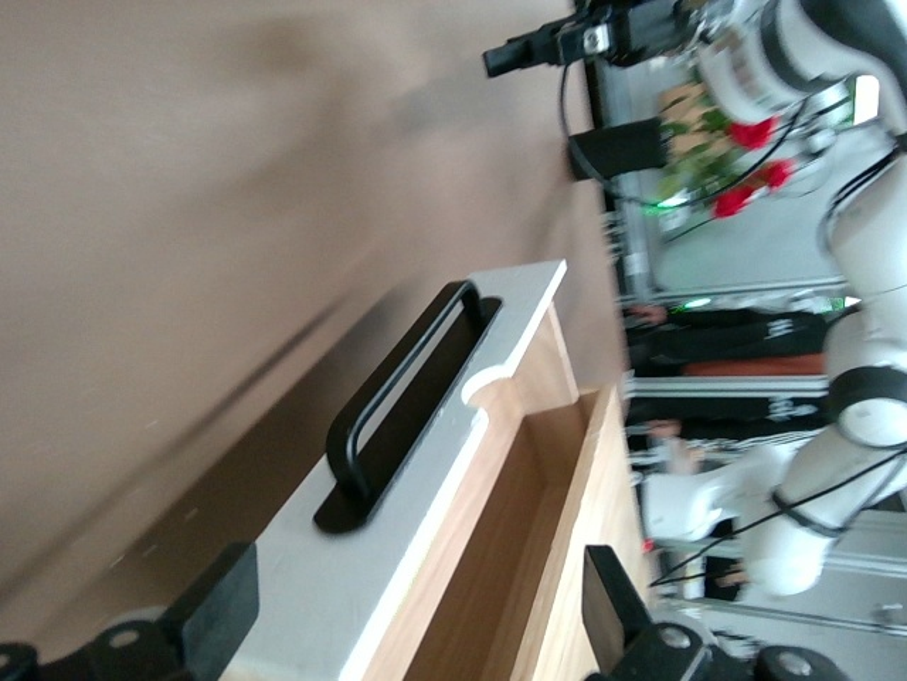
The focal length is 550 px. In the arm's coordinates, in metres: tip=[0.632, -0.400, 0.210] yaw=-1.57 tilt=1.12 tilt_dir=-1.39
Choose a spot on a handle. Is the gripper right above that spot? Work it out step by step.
Handle: pixel (363, 474)
Going straight down, the gripper lands at: (27, 498)
Gap right in the image ≈ 0.053 m
Gap up in the image ≈ 0.013 m
Image right, in the arm's axes = (cos(yaw), sin(yaw)) = (cos(-1.57), sin(-1.57)) = (0.001, -1.000)
Image up, in the arm's axes = (-sin(yaw), cos(yaw)) = (1.000, 0.001)
Move = gap right · image right + gap up · image up = 0.053 · (0.001, -1.000) + 0.013 · (1.000, 0.001) = (0.013, -0.053) m
Target = tip + move = (0.632, -0.400) + (0.013, -0.053) = (0.645, -0.453) m
Distance to move = √(0.013² + (-0.053)²) = 0.055 m
Lined up (within 0.02 m)? 0.055 ≥ 0.02, so no
